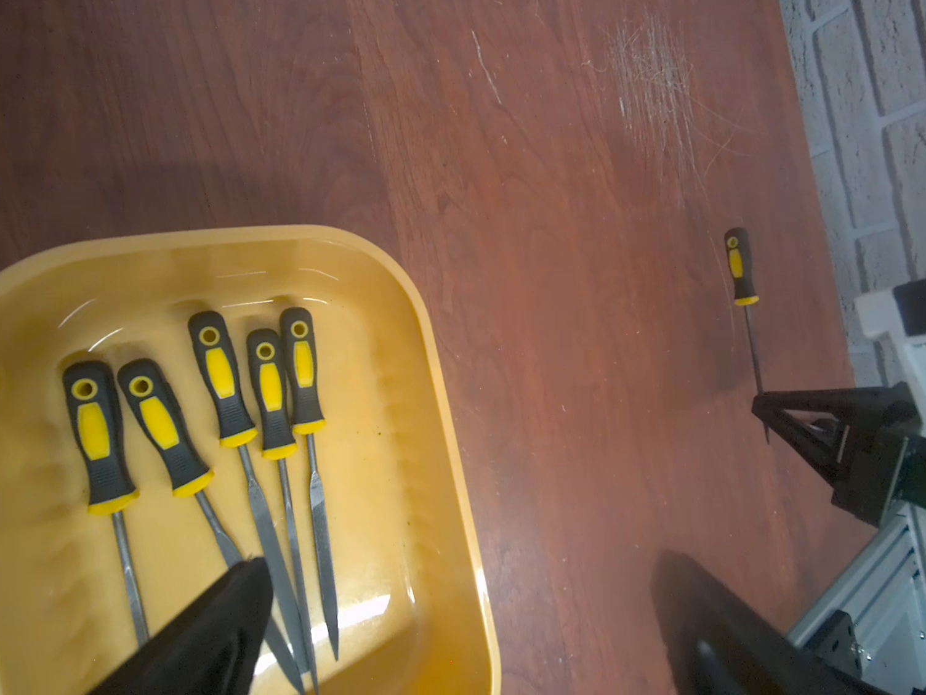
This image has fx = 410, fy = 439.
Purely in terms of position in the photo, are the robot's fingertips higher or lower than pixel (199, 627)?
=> In the photo, the robot's fingertips appear higher than pixel (199, 627).
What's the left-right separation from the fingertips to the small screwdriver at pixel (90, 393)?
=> About 16.4 cm to the left.
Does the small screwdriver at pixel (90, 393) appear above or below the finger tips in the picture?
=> The small screwdriver at pixel (90, 393) appears above the finger tips in the picture.
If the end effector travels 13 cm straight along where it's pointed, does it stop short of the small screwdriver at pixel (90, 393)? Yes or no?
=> No
